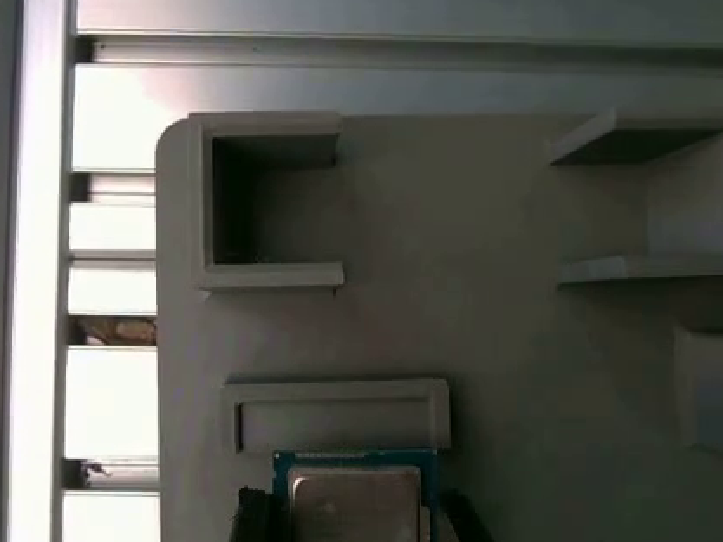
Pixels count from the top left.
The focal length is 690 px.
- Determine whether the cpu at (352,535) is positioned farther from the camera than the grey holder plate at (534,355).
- No
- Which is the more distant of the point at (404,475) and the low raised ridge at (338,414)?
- The farther one is the low raised ridge at (338,414).
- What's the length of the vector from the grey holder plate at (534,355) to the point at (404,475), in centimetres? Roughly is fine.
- Around 6 cm.
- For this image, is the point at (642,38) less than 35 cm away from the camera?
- Yes
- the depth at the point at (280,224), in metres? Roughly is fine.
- 0.18 m, roughly.
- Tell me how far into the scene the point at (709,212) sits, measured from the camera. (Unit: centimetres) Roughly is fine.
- Estimated at 17 cm.
